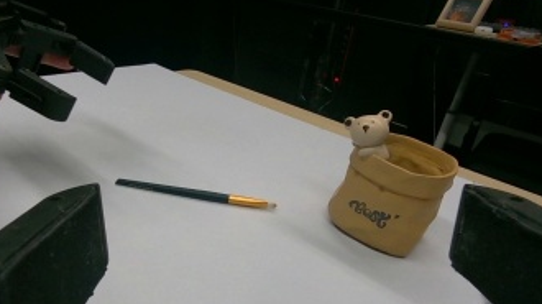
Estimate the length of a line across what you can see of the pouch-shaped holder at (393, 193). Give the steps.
True span ≈ 9.7 cm
Opposite edges: (354, 237), (407, 137)
Span in the image = √((407 - 354)² + (237 - 137)²) = 113 px
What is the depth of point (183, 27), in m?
1.61
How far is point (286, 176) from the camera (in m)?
0.38
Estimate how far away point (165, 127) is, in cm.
45.8
